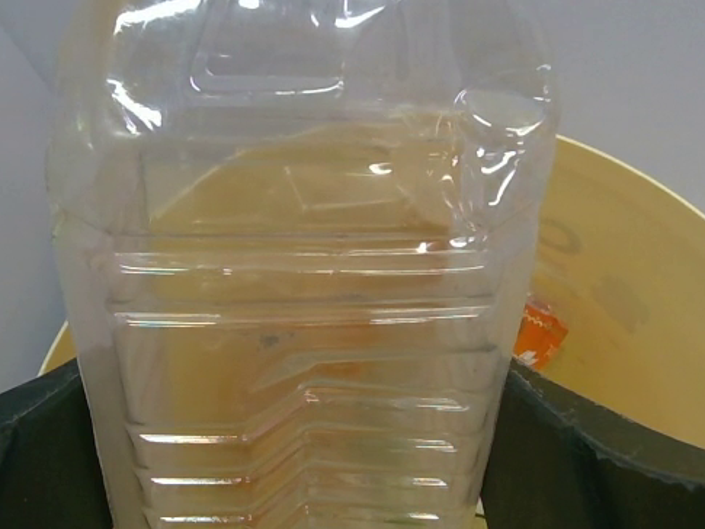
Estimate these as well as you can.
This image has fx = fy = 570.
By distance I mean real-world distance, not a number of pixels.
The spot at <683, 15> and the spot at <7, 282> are 16.5in apart.
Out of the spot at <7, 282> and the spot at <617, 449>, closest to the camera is the spot at <617, 449>.
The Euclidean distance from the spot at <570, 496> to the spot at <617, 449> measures 0.4in.
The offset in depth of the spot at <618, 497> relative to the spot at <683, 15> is -7.8in.
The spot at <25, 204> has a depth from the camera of 14.7in.
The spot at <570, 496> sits 3.3in from the camera.
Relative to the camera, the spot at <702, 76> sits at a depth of 11.9in.
